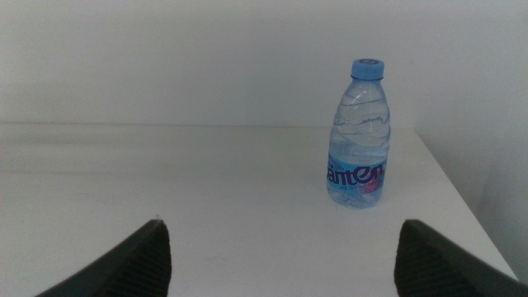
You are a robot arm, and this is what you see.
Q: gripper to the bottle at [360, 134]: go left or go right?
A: Right.
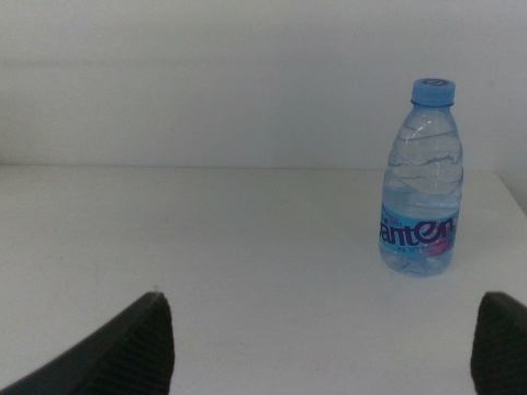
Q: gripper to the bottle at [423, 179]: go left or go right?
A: Right.
